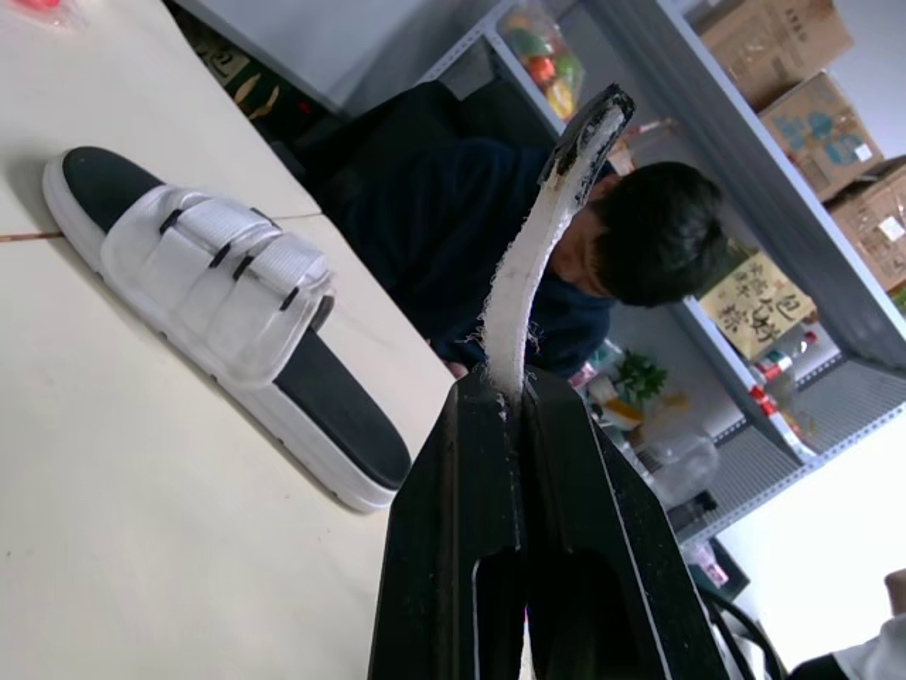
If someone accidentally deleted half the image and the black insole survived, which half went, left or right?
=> right
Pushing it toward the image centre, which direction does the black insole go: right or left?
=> right
